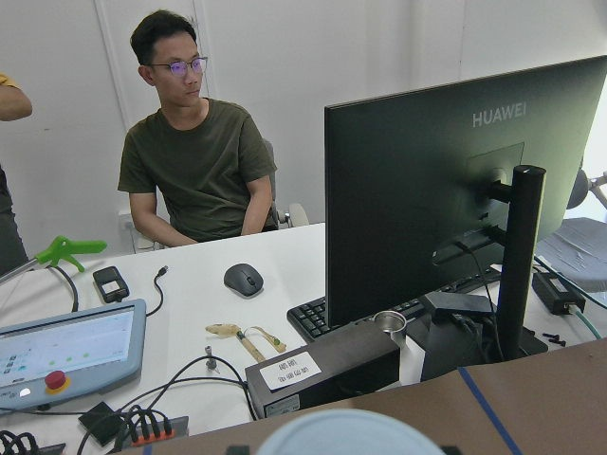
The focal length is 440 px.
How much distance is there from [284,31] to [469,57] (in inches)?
36.18

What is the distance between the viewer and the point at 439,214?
616 millimetres

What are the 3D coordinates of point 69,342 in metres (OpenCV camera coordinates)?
(-0.429, 0.213, 0.800)

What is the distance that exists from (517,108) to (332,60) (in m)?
1.816

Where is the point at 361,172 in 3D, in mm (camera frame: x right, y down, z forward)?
(68, -64, 523)

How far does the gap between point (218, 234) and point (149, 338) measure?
672 mm

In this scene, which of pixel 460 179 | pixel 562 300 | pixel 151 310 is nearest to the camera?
pixel 460 179

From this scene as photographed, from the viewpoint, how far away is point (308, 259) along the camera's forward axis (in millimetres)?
1053

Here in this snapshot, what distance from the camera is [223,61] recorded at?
83.83 inches

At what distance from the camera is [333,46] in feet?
7.368

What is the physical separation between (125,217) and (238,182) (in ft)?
3.548

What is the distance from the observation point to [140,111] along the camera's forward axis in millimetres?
2118

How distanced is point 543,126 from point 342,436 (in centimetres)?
63.6

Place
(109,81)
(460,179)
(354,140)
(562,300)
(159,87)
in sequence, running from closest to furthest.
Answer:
(354,140) < (460,179) < (562,300) < (159,87) < (109,81)

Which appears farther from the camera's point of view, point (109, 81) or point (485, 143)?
point (109, 81)

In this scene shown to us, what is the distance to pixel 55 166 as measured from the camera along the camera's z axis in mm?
2130

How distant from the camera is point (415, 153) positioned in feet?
1.795

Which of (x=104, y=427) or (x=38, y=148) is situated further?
(x=38, y=148)

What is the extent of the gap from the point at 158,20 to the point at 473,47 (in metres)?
1.155

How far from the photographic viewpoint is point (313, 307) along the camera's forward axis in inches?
33.93

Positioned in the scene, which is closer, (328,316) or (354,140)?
(354,140)

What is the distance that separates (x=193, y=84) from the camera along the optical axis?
1.321 meters

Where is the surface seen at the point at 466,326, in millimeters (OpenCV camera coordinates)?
(270, 168, 733)
